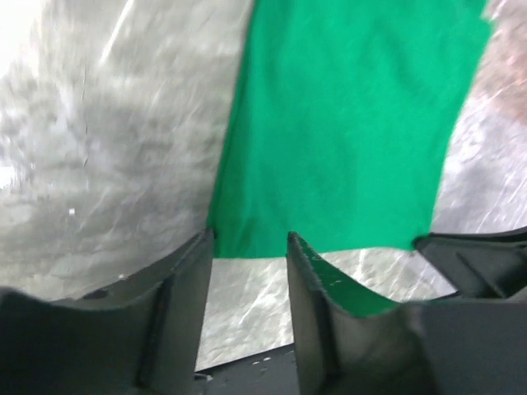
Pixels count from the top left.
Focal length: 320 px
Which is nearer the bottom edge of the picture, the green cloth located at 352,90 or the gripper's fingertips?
the gripper's fingertips

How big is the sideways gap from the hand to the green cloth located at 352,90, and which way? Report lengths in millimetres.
67 right

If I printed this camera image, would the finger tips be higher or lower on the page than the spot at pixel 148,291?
higher

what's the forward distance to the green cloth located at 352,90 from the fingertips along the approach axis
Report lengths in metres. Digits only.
0.120

